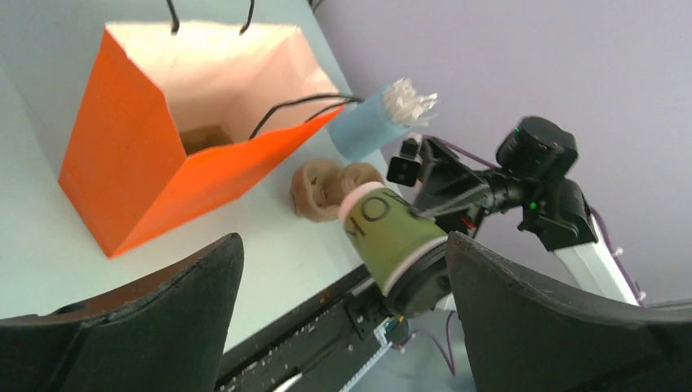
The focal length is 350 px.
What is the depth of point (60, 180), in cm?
40.1
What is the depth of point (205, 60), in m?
0.360
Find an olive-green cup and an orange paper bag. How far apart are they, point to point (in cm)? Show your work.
Olive-green cup: pixel (392, 236), depth ≈ 30.4 cm
Orange paper bag: pixel (164, 159), depth ≈ 26.6 cm
Gap in the image plane ≈ 19.0 cm
Depth gap = 30.4 - 26.6 = 3.8 cm
Straight-line distance = √(gap in the image plane² + depth gap²) = √(19.0² + 3.8²) = 19.4 cm
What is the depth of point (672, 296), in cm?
68.2
